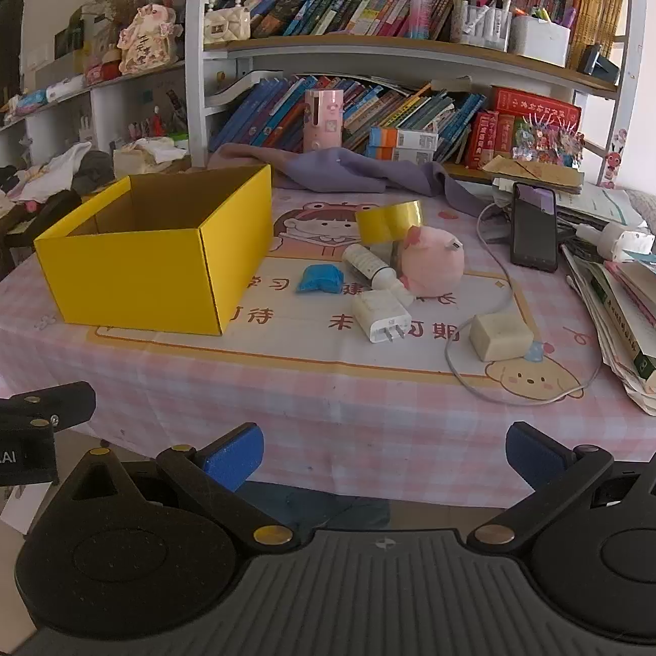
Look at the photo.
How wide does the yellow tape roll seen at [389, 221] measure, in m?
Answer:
Around 0.044 metres, I'd say.
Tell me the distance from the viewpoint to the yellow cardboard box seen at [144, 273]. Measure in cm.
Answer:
Depth: 30.4 centimetres.
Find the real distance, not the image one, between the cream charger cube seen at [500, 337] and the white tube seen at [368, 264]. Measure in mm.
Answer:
About 171 millimetres apart.
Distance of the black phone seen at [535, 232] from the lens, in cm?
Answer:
Estimated at 52.8 centimetres.
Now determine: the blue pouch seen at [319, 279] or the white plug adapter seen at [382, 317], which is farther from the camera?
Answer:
the blue pouch
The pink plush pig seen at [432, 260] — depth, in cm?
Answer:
Depth: 39.6 centimetres.
